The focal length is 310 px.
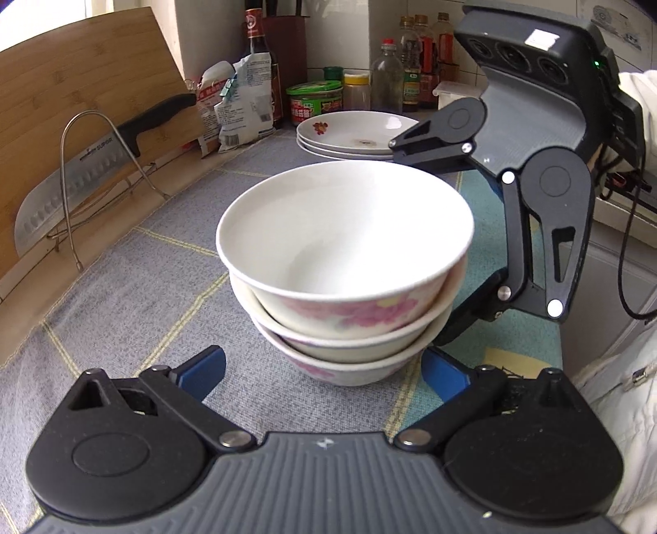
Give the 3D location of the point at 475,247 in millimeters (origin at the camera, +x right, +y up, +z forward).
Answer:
(134, 24, 249)

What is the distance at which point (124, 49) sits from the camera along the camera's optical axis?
25.2 centimetres

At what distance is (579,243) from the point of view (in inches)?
3.96

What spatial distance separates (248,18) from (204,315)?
50.2cm

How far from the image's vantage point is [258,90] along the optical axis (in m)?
0.432

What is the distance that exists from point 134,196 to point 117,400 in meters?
0.383

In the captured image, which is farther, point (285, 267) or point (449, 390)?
point (285, 267)

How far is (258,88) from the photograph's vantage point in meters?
0.429

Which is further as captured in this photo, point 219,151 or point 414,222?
point 219,151

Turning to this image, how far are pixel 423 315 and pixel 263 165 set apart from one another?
346 millimetres

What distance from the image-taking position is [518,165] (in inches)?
5.26

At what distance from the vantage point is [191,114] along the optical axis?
1.160 feet

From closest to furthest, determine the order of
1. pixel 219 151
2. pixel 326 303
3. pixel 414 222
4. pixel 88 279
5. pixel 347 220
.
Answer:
pixel 326 303, pixel 414 222, pixel 347 220, pixel 88 279, pixel 219 151

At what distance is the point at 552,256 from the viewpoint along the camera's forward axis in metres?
0.111

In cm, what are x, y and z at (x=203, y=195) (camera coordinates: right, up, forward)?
(-14.7, 9.6, 33.9)

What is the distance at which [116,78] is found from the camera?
0.838ft

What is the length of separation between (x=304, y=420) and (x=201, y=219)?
0.232 meters

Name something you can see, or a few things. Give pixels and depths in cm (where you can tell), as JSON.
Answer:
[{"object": "bamboo board", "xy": [82, 82]}, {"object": "white sleeve", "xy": [616, 411]}, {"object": "cleaver", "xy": [82, 177], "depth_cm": 23.7}]
